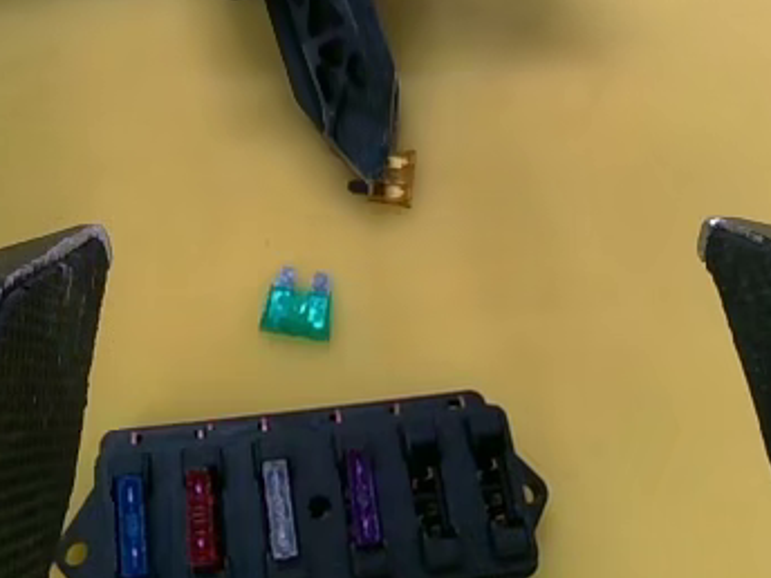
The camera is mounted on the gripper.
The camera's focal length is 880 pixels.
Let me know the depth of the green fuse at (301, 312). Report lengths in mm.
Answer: 228
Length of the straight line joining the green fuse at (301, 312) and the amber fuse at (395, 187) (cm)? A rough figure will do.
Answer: 5
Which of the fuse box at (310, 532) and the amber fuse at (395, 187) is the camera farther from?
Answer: amber fuse
